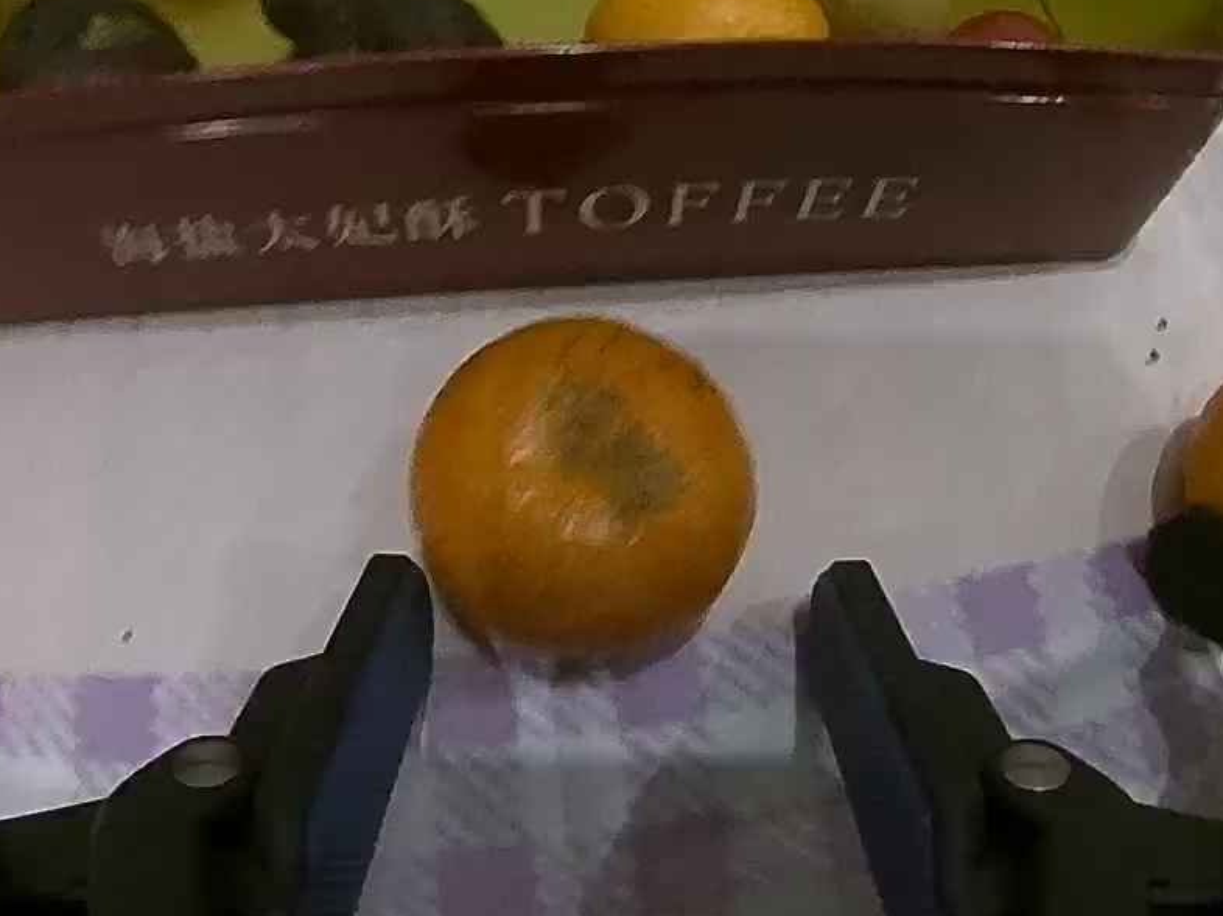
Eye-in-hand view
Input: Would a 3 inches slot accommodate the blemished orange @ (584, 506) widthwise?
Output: Yes.
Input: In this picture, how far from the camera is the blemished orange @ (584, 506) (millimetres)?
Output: 104 millimetres.
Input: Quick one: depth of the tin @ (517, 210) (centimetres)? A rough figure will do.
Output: 14 centimetres.
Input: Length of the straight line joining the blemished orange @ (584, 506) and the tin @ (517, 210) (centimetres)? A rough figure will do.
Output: 5 centimetres.
